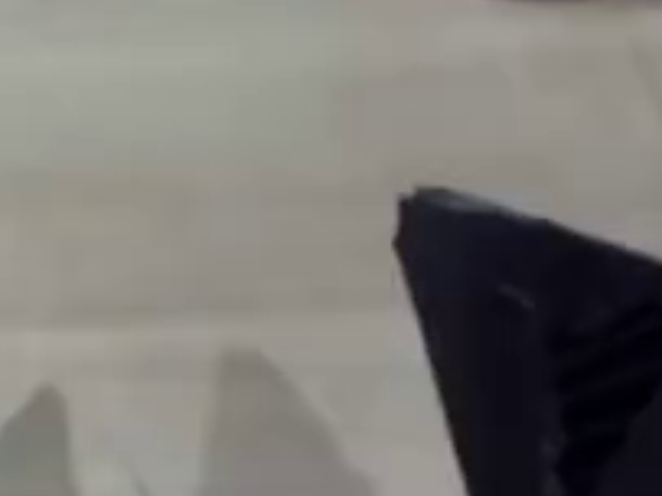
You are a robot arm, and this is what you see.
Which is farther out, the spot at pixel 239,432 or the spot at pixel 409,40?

Farther: the spot at pixel 409,40

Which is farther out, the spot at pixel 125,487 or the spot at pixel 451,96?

Farther: the spot at pixel 451,96

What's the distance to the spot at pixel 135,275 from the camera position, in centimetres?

30.9 centimetres or so.

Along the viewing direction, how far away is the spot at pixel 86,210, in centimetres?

31.7 centimetres or so.

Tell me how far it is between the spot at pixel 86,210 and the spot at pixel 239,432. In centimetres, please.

It comes to 7.3 centimetres.

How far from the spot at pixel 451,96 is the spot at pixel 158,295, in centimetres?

Somewhere around 9.9 centimetres.

